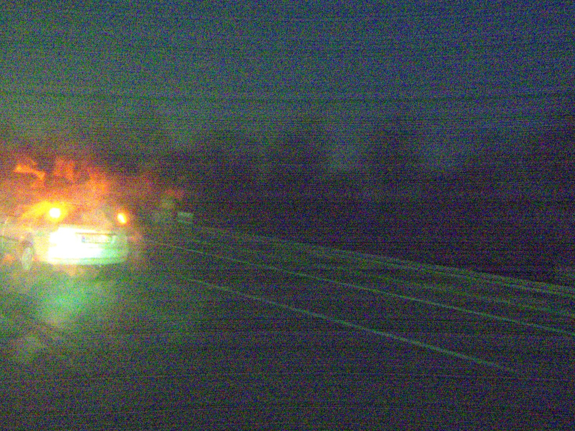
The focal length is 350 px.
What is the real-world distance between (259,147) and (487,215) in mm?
16528

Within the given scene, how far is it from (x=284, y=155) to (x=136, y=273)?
1698 centimetres

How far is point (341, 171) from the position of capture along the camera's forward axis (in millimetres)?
25028

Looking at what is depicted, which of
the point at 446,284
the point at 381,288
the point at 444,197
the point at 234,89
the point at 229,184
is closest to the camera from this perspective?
the point at 234,89

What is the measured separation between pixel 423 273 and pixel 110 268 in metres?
11.7

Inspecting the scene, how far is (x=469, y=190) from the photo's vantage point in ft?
58.2

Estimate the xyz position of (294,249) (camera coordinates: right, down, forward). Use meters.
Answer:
(0.36, 1.63, 17.31)

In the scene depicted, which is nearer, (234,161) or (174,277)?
(174,277)

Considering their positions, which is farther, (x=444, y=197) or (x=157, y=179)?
(x=157, y=179)

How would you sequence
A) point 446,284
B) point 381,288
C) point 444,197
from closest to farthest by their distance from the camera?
point 381,288, point 446,284, point 444,197

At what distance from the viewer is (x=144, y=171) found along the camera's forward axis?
33.4 m

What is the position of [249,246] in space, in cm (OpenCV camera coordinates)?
(-175, 144, 1692)

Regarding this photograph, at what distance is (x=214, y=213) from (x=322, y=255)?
44.3 feet

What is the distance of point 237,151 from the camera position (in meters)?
29.6

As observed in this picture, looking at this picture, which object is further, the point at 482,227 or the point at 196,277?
the point at 482,227

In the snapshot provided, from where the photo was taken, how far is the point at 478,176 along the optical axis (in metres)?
18.0

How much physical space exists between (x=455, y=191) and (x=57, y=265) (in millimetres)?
18582

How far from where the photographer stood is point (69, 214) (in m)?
6.07

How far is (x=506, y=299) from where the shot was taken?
33.9ft

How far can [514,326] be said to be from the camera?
6970 millimetres

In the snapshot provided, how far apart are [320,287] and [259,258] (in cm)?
517

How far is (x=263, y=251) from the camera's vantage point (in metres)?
15.9

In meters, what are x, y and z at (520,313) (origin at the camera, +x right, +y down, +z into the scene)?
(6.04, 2.44, 8.72)
